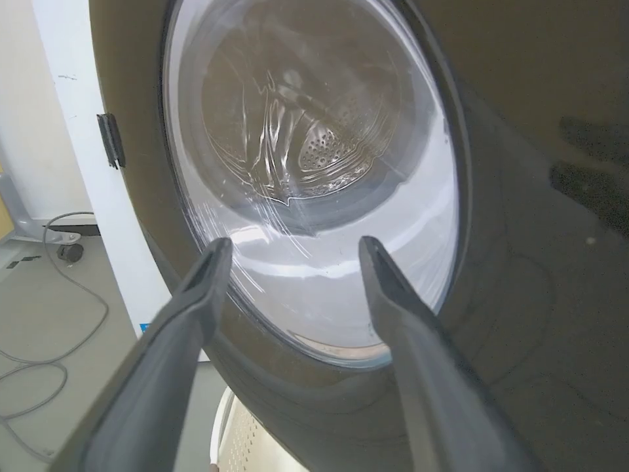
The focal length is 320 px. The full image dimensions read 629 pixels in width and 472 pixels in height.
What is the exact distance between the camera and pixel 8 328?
0.707 metres

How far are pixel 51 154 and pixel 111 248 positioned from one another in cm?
66.1

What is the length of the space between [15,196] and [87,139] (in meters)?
0.792

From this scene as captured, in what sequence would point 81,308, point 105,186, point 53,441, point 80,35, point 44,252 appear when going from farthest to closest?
1. point 44,252
2. point 81,308
3. point 53,441
4. point 105,186
5. point 80,35

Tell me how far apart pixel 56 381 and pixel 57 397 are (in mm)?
42

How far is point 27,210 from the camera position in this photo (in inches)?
37.22

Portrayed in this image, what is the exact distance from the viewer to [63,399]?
0.576 m

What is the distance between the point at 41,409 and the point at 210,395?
0.316 meters

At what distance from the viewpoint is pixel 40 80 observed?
0.768 m

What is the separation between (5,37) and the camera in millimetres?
703

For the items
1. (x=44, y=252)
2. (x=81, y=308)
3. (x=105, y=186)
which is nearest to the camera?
(x=105, y=186)

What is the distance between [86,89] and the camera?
350 millimetres

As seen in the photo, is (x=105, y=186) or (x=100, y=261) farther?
(x=100, y=261)

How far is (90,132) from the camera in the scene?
37.4 centimetres

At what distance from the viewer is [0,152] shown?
84.2 centimetres

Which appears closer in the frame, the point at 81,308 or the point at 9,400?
the point at 9,400

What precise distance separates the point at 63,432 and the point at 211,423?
260 millimetres

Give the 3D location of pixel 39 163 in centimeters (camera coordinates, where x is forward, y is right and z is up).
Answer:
(88.0, -81.3, 21.4)

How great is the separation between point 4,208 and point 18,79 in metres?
0.368

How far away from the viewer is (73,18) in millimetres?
311

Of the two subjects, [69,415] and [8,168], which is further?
[8,168]

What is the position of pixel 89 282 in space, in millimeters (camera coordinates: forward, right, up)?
(847, -622, -130)

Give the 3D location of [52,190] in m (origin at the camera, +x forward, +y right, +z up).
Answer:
(0.927, -0.808, 0.140)
